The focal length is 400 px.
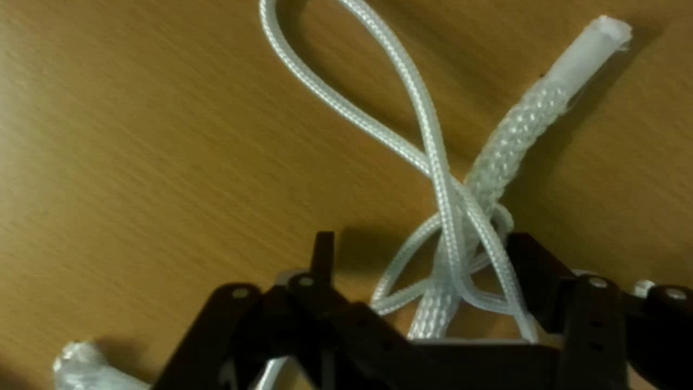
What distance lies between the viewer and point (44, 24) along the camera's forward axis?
6.10 inches

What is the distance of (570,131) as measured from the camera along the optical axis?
152 mm

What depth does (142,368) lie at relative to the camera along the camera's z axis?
0.606 ft

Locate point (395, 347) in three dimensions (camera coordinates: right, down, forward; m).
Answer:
(0.010, 0.032, 0.085)

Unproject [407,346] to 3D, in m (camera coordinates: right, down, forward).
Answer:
(0.013, 0.032, 0.085)

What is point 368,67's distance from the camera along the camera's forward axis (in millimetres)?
151

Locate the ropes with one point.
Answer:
(443, 179)

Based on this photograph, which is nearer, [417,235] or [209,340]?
[209,340]

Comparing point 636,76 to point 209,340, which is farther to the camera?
point 636,76

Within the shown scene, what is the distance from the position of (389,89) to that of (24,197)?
16.1 centimetres

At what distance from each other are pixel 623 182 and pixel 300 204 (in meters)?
0.13

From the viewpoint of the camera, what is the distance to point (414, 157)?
15.2 centimetres

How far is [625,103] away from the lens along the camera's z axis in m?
0.15

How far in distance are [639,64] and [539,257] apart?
8.1 cm

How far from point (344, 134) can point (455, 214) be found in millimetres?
53

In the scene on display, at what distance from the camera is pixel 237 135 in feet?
0.52

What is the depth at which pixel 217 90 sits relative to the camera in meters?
0.16

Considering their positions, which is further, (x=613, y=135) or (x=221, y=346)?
(x=613, y=135)

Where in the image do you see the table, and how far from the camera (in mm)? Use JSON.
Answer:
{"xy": [135, 162], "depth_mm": 165}

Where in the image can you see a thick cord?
(504, 148)
